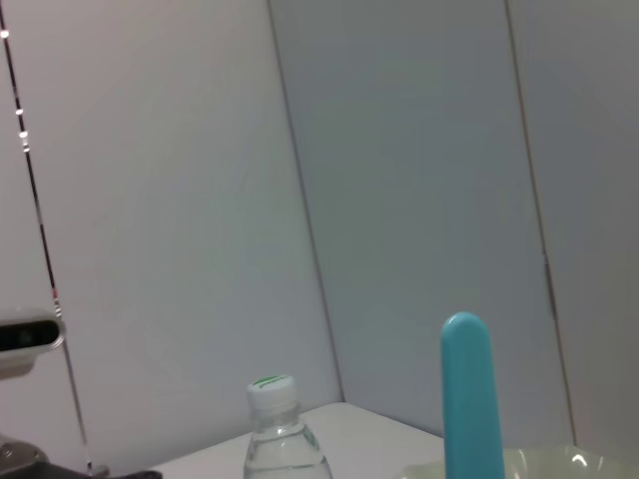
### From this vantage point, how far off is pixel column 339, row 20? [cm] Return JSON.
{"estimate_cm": 74.2}

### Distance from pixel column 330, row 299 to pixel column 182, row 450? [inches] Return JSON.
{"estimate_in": 11.3}

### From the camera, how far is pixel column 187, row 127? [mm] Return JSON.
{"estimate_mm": 836}

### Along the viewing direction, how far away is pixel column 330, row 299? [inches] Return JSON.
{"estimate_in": 34.5}

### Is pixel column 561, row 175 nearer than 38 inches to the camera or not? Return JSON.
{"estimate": true}

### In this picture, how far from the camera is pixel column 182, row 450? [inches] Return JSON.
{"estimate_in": 32.1}

